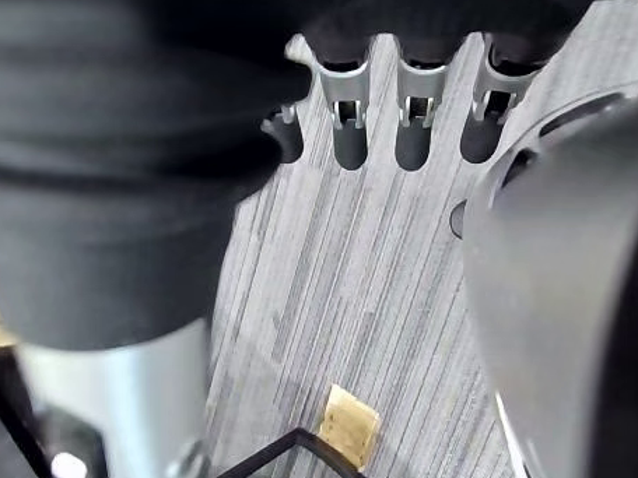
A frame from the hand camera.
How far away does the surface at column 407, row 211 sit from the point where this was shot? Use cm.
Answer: ~68.3cm
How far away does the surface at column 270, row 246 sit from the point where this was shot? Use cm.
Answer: ~85.8cm
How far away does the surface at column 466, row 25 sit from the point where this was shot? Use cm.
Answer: ~7.9cm
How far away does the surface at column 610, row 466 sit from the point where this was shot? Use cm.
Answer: ~11.1cm
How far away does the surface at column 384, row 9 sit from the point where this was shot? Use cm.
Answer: ~7.3cm
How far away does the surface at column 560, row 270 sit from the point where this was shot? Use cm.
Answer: ~13.2cm
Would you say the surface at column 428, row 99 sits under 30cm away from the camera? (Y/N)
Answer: Y
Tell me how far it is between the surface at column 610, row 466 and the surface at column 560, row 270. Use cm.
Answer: ~5.5cm
